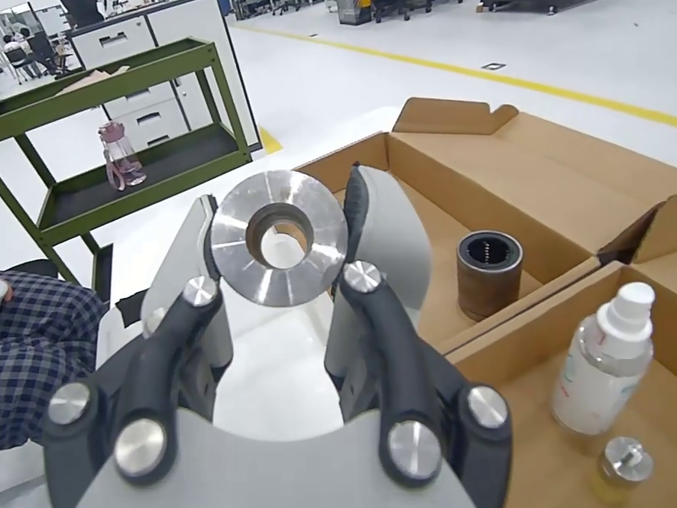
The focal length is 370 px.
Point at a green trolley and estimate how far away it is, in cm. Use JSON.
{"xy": [169, 164], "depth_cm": 128.6}
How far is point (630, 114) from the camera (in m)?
1.543
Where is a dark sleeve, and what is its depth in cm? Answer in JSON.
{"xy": [488, 275], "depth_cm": 29.5}
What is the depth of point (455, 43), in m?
2.917
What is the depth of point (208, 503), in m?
0.052
